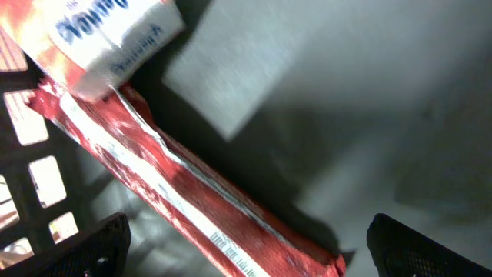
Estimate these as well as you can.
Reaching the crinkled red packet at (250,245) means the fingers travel 0 in to the right, 1 in down and 0 in forward.
